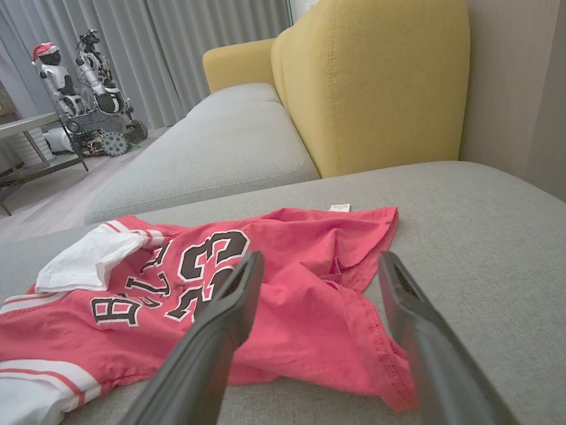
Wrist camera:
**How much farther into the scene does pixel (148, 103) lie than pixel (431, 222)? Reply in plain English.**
Around 3247mm, I think.

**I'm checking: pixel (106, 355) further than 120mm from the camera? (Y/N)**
Y

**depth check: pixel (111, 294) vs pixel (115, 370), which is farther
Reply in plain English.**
Pixel (111, 294) is farther.

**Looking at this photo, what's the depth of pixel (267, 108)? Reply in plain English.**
That's 1358mm.

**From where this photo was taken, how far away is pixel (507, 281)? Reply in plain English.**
The camera is 227mm from pixel (507, 281).

